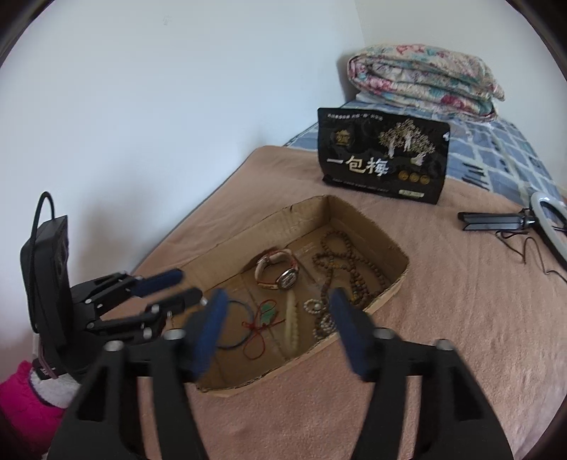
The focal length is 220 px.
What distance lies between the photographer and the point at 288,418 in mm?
169

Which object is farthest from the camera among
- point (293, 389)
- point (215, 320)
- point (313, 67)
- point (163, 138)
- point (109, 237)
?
point (313, 67)

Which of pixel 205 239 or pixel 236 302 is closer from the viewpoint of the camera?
pixel 236 302

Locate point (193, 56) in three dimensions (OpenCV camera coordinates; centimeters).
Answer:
(-18.3, -38.3, 32.3)

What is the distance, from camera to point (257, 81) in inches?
19.03

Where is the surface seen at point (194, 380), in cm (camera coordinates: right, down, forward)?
(-3.1, 5.4, 6.4)

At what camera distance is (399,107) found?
0.729 m

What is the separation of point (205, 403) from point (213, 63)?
0.623 metres

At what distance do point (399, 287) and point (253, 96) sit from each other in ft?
1.813

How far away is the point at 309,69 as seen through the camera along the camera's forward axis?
617 mm

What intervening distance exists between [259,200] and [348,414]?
0.388 metres

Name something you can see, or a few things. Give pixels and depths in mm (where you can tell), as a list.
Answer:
- blue checked sheet (503, 156)
- pale bead bracelet (291, 324)
- bed (443, 283): 224 mm

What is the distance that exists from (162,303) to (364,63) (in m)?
1.057

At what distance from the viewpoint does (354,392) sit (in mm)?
174

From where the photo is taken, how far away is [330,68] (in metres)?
0.715

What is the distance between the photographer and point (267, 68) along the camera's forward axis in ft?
1.595

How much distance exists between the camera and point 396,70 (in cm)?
62.4

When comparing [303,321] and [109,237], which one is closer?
[303,321]
